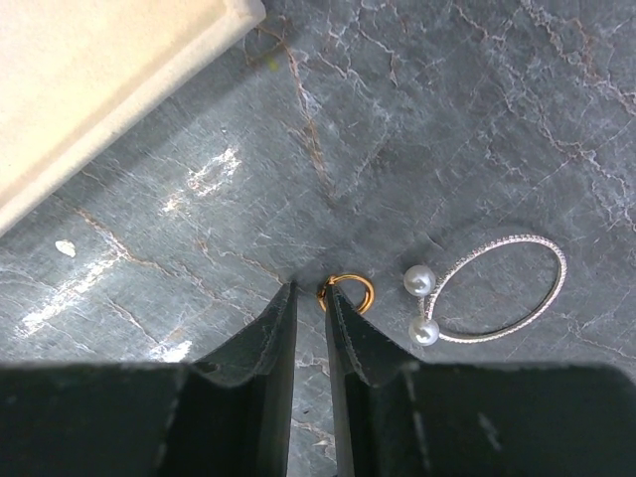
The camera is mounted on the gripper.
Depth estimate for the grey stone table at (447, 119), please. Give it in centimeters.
Looks like 11.9 centimeters.

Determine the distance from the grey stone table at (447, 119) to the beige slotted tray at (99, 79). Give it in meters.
roughly 0.101 meters

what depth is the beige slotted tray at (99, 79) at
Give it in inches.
It's 4.2 inches away.

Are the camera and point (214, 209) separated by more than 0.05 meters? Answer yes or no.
yes

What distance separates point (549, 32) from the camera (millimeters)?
Somewhere near 107 millimeters.

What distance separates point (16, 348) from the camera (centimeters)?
Maybe 16.5 centimeters.

